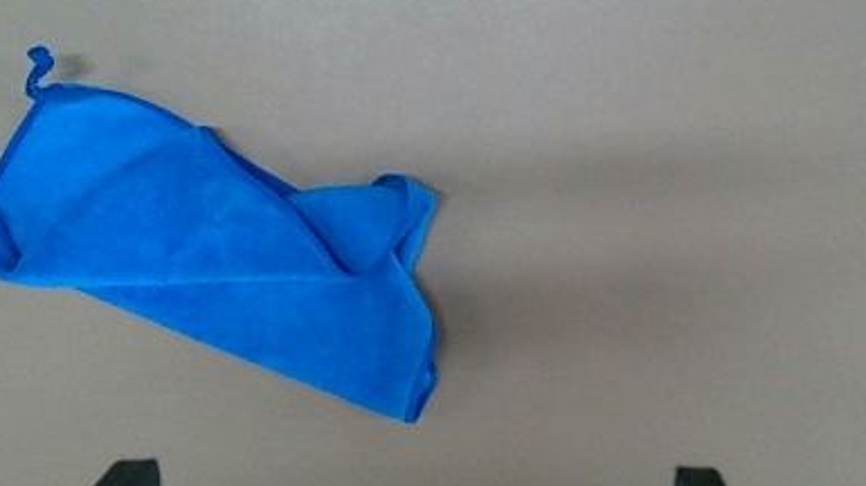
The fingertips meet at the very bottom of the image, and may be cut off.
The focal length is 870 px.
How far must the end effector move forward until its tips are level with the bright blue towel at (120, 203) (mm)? 358 millimeters from the fingertips.
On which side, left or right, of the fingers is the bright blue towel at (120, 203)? Should be left.
